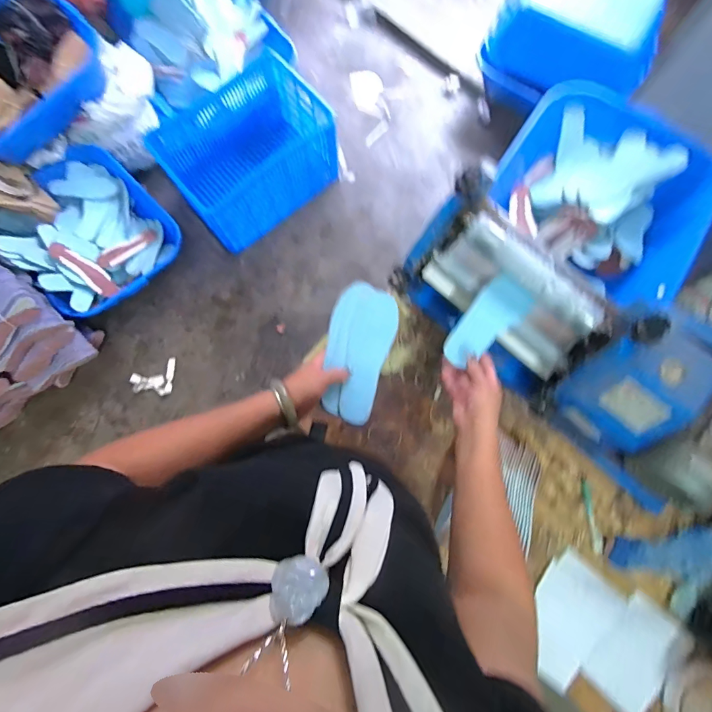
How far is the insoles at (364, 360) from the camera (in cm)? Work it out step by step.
Opposite edges: (376, 287), (334, 415)
Actual size ≈ 21.4 cm
Apparent size = √((376 − 334)² + (415 − 287)²) = 135 px
Focal length ≈ 390 px
Distance = focal length × actual size / apparent size = 390 × 21.4 / 135 = 61.8 cm
